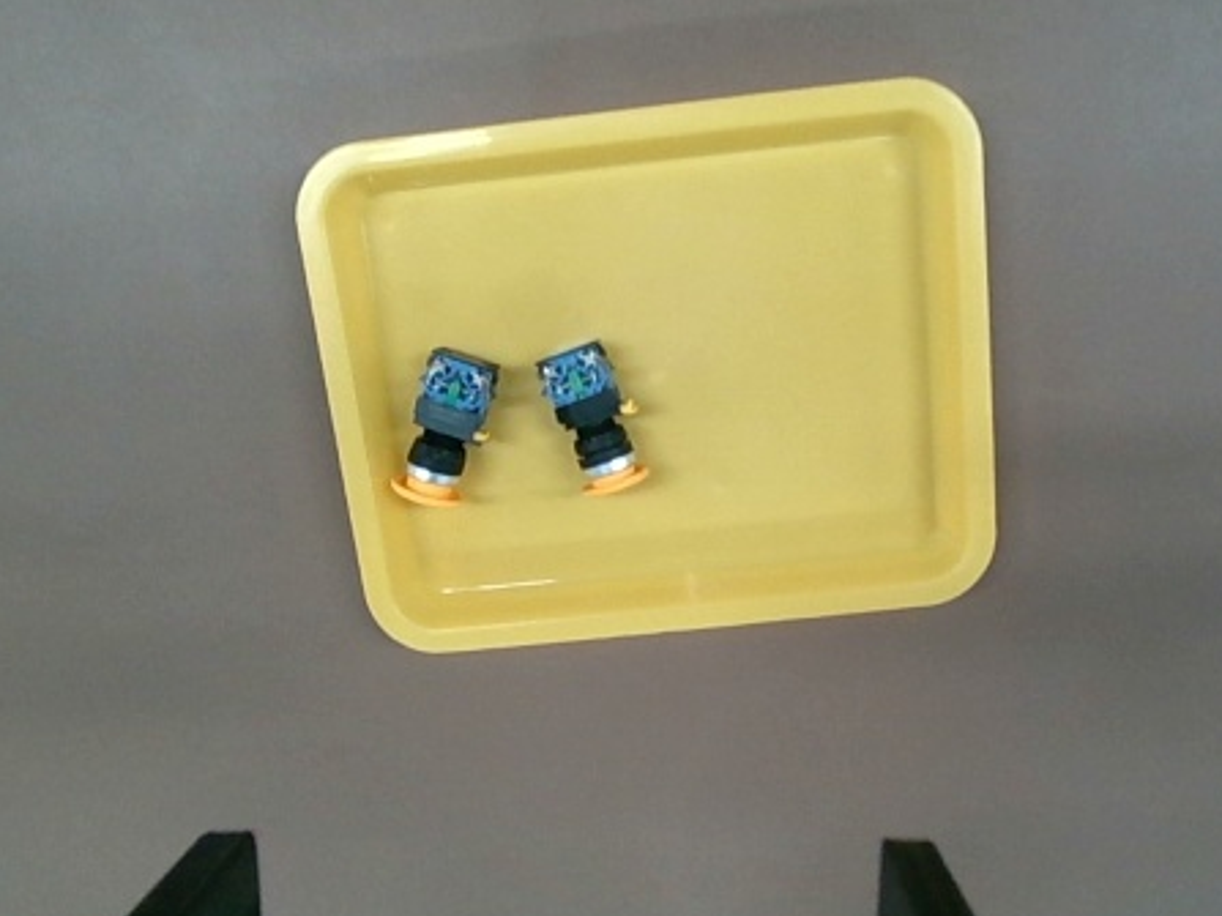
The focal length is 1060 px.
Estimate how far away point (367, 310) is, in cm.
54.7
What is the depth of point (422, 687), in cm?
60.4
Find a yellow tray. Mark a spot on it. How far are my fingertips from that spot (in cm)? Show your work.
Where the fingertips would meet: at (582, 865), depth ≈ 16.4 cm
Yellow tray: at (892, 586), depth ≈ 55.8 cm
Ahead = object depth − fingertip depth = 55.8 − 16.4 = 39.4 cm
Right of the fingertips ≈ 13.7 cm
Down from the fingertips ≈ -0.4 cm
Distance = √(ahead² + right² + down²) = √(39.4² + 13.7² + (-0.4)²) = 41.7 cm
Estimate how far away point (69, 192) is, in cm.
54.1
